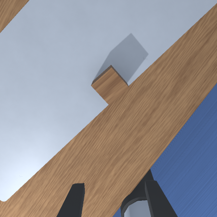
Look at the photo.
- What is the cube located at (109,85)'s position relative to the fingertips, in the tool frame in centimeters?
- Left by 0.2 cm, up by 0.7 cm, forward by 23.1 cm
